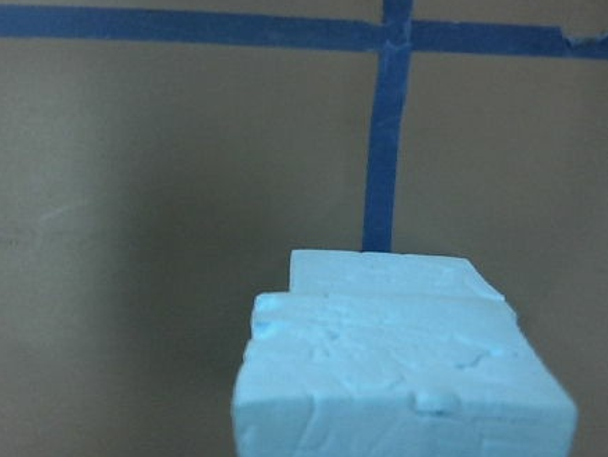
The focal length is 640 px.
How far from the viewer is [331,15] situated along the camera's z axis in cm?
20.8

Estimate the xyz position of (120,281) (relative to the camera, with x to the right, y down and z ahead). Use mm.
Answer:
(-64, 18, 228)

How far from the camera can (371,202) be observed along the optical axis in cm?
21.9

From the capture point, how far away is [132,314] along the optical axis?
0.230 m

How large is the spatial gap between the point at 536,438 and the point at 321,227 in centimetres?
11.9

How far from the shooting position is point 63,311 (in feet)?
0.756

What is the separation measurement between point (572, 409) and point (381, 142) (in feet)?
0.394

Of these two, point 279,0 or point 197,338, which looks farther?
point 197,338

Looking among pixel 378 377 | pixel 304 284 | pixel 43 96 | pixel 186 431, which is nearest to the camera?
pixel 378 377

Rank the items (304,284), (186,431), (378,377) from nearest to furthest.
(378,377), (304,284), (186,431)

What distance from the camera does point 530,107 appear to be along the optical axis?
0.212 metres

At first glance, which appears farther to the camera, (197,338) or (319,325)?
(197,338)

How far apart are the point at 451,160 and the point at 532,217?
1.36 inches

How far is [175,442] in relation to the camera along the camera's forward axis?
239 mm

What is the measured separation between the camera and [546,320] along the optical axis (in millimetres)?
225

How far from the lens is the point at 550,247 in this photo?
0.723 ft

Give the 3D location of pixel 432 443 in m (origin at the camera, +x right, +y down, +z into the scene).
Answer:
(0.023, 0.039, 0.116)

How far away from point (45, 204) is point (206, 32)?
0.080m

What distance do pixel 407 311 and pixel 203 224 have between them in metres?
0.096

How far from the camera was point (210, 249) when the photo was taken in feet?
0.736

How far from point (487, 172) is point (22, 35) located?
160 mm

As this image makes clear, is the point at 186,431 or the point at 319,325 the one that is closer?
the point at 319,325

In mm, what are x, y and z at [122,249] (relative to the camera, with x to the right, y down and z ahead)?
(-62, 7, 225)
